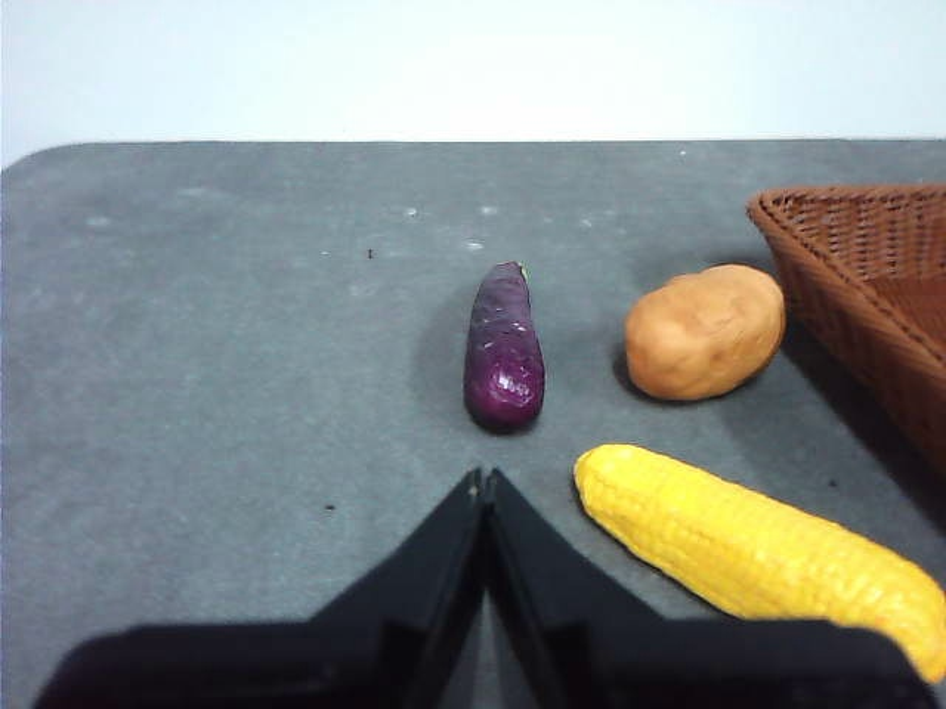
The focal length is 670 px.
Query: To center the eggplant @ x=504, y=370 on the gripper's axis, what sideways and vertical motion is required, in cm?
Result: right 0.9, down 4.3
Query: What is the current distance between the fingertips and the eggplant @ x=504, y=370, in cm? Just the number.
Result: 17.9
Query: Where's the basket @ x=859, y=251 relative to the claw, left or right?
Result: right
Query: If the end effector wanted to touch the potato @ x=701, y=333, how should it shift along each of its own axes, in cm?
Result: right 10.3, down 2.9, forward 18.6
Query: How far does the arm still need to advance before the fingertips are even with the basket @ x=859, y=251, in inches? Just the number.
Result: 12.9
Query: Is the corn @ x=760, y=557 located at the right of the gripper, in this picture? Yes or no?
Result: Yes
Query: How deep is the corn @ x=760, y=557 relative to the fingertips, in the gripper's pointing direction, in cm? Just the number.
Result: 7.1
